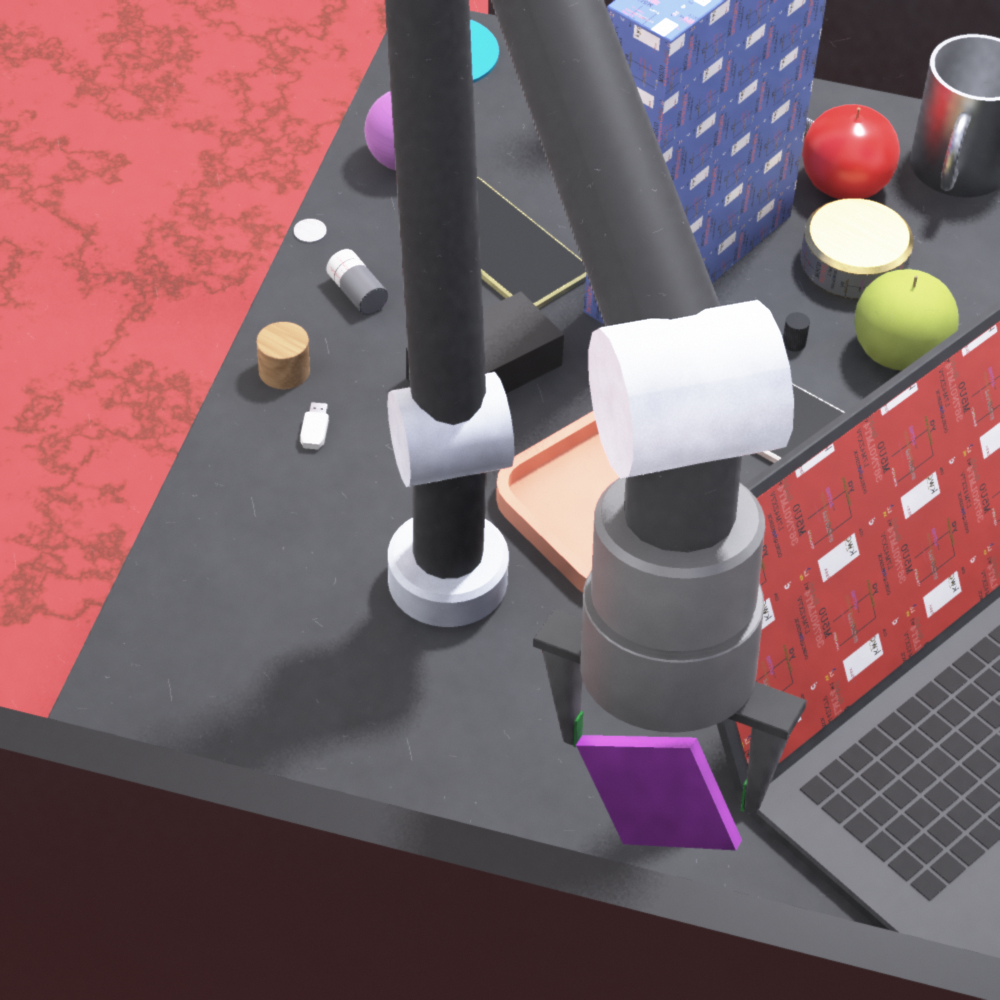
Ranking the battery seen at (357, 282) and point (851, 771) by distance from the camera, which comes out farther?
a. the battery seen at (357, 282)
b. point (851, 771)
a

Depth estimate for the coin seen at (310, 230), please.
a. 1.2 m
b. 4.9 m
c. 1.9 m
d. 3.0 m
c

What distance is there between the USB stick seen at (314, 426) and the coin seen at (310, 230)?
0.2 m

